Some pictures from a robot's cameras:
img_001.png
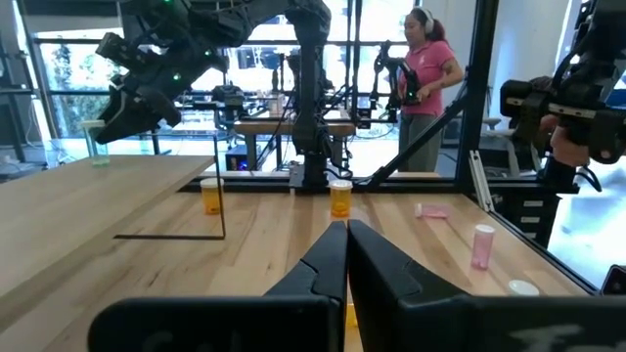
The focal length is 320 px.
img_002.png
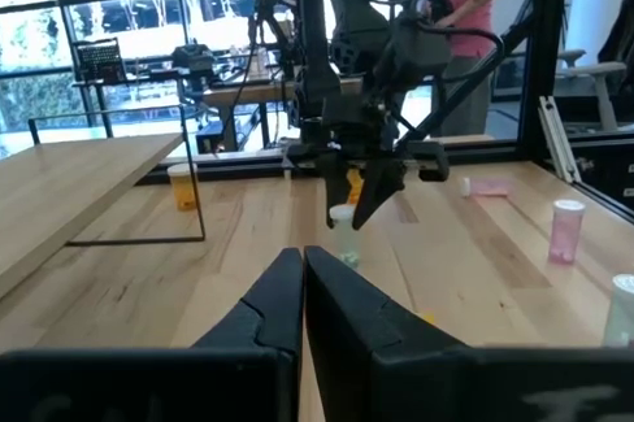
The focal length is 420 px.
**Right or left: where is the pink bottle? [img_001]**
right

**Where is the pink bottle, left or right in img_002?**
right

